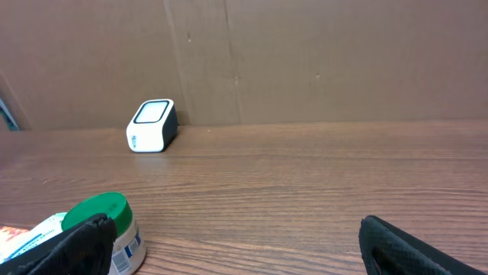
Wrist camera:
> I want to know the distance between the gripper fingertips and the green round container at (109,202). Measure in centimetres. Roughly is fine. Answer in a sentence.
Measured at the fingertips, my distance to the green round container at (109,202) is 24 centimetres.
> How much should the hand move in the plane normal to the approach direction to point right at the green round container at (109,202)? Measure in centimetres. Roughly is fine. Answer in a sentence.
The alignment correction needed for the green round container at (109,202) in the end effector's frame is 15 centimetres to the left and 11 centimetres down.
